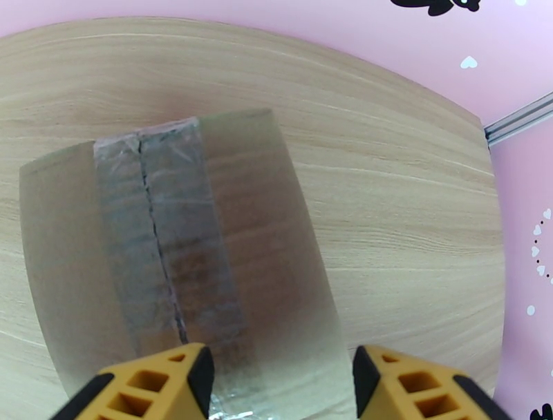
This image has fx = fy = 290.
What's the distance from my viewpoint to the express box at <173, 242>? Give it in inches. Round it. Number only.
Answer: 4
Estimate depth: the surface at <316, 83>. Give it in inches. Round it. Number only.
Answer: 14
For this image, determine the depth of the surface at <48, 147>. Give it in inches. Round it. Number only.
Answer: 9
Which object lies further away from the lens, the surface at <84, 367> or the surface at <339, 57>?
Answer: surface at <339, 57>
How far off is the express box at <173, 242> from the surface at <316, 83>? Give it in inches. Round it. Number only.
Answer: 13
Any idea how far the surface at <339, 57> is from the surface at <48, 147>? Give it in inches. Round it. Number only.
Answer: 16
